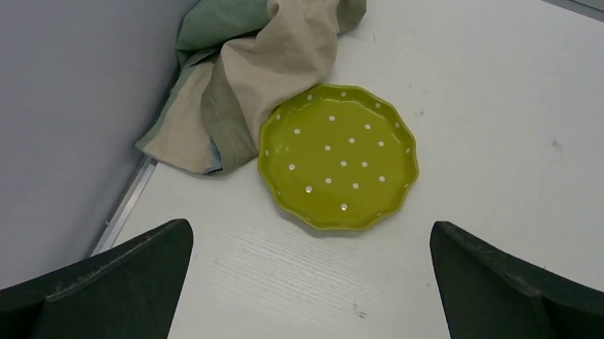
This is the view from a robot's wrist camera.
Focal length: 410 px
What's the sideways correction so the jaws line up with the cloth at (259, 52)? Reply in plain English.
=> To be in line with the cloth at (259, 52), the fingertips should slide 7.4 centimetres left.
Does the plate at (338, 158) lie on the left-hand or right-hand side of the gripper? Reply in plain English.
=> Compared with the jaws, the plate at (338, 158) is off to the right.
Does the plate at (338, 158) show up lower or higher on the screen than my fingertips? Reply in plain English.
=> The plate at (338, 158) is higher in the picture.
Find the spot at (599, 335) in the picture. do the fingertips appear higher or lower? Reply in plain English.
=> In the picture, the fingertips appear higher than the spot at (599, 335).
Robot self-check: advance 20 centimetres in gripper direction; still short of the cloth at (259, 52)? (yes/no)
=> yes
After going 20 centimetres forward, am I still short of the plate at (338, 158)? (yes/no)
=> yes
